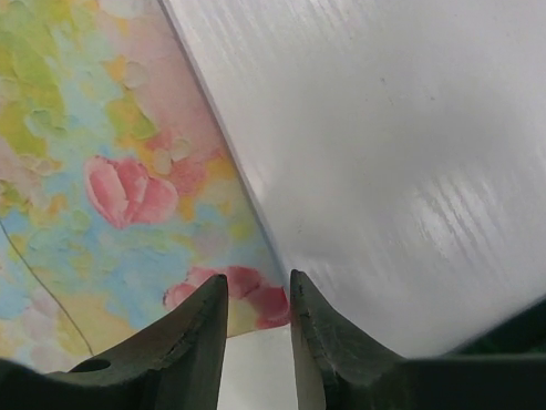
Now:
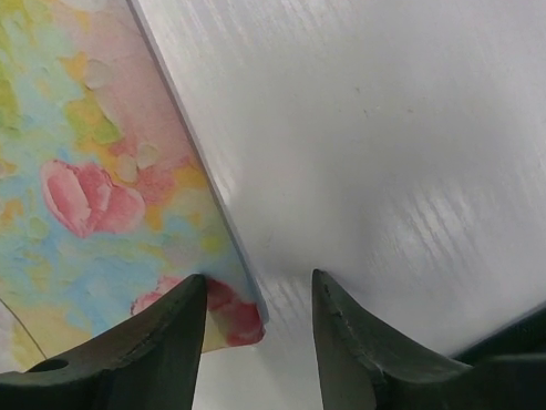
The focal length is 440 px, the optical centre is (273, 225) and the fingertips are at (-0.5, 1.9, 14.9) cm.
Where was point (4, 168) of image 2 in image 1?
[51, 166]
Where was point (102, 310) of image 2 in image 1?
[137, 299]
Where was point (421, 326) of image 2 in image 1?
[450, 305]
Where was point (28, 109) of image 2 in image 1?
[73, 109]
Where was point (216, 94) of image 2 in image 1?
[247, 89]
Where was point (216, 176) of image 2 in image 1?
[245, 167]
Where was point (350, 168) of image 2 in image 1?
[376, 156]
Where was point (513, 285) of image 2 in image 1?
[538, 263]
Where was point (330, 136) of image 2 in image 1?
[357, 126]
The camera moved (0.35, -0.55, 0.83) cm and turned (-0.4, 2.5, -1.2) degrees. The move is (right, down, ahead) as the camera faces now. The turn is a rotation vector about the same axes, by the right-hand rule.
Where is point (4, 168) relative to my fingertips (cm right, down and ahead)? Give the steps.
Same point in image 1: (51, 166)
Lens distortion: small
Without the rotation = (51, 166) rotated by (0.4, -2.5, 1.2) degrees = (27, 156)
Shift in x = 27 - 4 = 23 px
Pixels from centre = 27 - 273 = -246 px
Depth = (focal length * move right - pixels from centre * move ahead) / shift = (440 * 0.35 - (-246) * 0.83) / 23 = (154 - (-204.18)) / 23 = 358.18 / 23 = 15.6 cm
Right of the camera: about -9.7 cm
Down from the camera: about -2.0 cm
Offset = (right, down, depth) - fingertips = (-9.7, -2.0, 15.6) - (-0.5, 1.9, 14.9) = (-9.2, -3.9, 0.7) cm
Between the fingers? no
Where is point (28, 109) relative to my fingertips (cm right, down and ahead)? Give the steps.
Same point in image 1: (73, 109)
Lens distortion: small
Without the rotation = (73, 109) rotated by (0.4, -2.5, 1.2) degrees = (52, 99)
Shift in x = 52 - 28 = 24 px
Pixels from centre = 52 - 273 = -221 px
Depth = (focal length * move right - pixels from centre * move ahead) / shift = (440 * 0.35 - (-221) * 0.83) / 24 = (154 - (-183.43)) / 24 = 337.43 / 24 = 14.1 cm
Right of the camera: about -8.0 cm
Down from the camera: about -3.8 cm
Offset = (right, down, depth) - fingertips = (-8.0, -3.8, 14.1) - (-0.5, 1.9, 14.9) = (-7.5, -5.7, -0.8) cm
Between the fingers? no
